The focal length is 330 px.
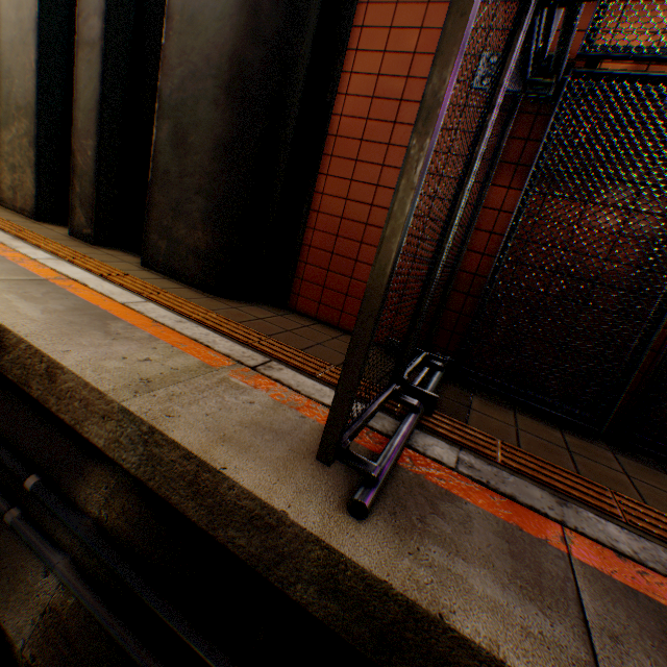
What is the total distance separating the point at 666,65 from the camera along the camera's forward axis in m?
2.32

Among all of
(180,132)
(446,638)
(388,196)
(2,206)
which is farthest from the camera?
(2,206)

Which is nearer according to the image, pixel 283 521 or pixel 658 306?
pixel 283 521

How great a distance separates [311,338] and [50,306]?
1987mm

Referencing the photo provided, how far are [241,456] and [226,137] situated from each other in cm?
316

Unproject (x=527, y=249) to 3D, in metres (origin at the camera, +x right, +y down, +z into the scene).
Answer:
(1.65, -0.71, 2.83)

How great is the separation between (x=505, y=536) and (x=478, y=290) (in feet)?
7.02

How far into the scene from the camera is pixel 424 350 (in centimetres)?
320

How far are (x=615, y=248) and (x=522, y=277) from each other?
2.13 feet

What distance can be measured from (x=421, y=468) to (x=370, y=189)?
2.68 metres

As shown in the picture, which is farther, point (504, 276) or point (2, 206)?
point (2, 206)

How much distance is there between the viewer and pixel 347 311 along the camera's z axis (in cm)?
364

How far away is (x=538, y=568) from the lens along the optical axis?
1.30m

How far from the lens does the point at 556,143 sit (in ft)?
8.68

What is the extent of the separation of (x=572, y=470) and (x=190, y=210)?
4080 millimetres

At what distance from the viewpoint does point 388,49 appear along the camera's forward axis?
3074mm

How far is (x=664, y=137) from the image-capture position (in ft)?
7.79

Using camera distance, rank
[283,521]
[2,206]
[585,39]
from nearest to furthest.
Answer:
[283,521], [585,39], [2,206]

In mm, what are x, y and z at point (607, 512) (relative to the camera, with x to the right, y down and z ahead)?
(1427, 932, 1739)

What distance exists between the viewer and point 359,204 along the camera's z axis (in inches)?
134

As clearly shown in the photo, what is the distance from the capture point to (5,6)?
4.55 m

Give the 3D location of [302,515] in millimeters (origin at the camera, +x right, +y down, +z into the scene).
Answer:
(-115, 678, 1243)

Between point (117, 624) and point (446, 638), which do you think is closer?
point (446, 638)
